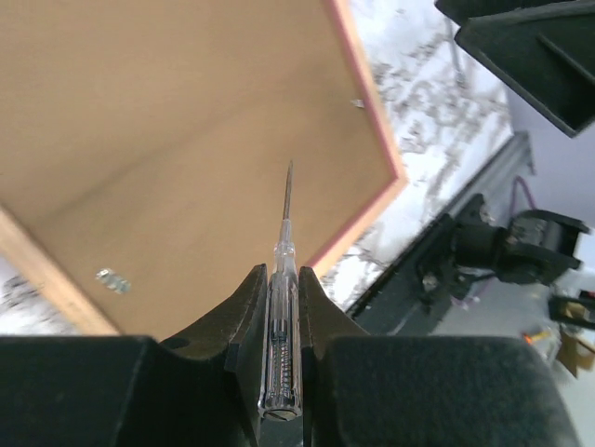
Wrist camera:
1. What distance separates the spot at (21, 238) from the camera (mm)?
The depth is 202 millimetres.
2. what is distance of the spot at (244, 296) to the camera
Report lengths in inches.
Its depth is about 4 inches.
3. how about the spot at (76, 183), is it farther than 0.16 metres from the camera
yes
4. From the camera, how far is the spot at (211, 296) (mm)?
I'd estimate 284 millimetres.
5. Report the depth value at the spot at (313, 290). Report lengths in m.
Approximately 0.11 metres.
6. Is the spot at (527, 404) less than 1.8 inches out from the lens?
yes
